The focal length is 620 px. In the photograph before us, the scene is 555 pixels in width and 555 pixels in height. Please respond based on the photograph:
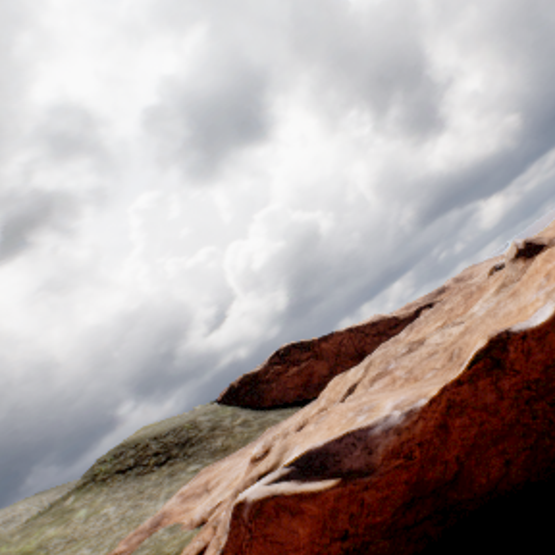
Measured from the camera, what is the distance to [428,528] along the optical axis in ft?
76.0

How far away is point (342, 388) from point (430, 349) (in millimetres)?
5966

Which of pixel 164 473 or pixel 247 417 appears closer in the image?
pixel 164 473

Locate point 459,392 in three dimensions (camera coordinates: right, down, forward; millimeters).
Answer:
(6800, 4332, 21946)

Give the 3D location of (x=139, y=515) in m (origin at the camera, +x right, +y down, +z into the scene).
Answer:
(-10.16, 18.41, 48.46)

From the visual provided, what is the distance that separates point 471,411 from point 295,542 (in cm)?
788

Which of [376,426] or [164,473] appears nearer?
[376,426]

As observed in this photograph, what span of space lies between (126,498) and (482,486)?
3891cm

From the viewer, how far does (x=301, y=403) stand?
66166 millimetres

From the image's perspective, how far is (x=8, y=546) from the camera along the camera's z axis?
2180 inches

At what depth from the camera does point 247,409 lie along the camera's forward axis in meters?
68.2

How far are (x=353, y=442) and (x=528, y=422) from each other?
23.5 ft

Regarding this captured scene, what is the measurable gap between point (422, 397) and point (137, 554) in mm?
22950

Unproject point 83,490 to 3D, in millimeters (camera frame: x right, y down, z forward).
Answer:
(-18396, 21112, 62797)

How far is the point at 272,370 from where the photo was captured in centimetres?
7073

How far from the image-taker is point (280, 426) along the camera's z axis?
4939cm

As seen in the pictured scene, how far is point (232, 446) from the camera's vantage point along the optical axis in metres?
57.4

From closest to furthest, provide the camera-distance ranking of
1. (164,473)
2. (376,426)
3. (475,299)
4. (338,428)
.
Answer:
1. (376,426)
2. (338,428)
3. (475,299)
4. (164,473)

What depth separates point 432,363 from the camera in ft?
98.9

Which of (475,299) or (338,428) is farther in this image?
(475,299)

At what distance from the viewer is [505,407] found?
74.4 feet

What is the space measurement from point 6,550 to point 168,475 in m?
13.9

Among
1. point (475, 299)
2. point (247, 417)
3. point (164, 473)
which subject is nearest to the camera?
point (475, 299)
